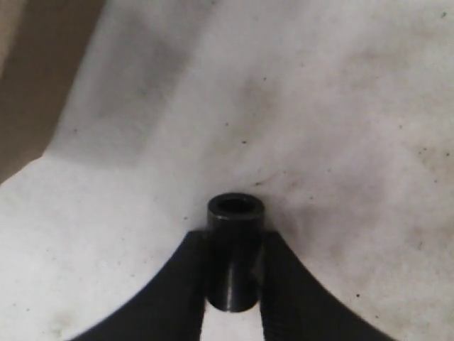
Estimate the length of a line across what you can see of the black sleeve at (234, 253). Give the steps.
True span ≈ 3.7 cm
Edges: (234, 312), (236, 192)
Apparent span = √((236 − 234)² + (312 − 192)²) = 120 px
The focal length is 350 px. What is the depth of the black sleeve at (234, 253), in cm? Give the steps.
Distance = focal length × true span ÷ apparent span = 350 × 3.7 ÷ 120 = 10.8 cm
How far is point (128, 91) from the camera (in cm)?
10.5
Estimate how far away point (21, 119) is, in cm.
8.0
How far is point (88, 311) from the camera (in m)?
0.134
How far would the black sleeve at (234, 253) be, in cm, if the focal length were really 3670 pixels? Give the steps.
Distance = focal length × true span ÷ apparent span = 3670 × 3.7 ÷ 120 = 113.2 cm
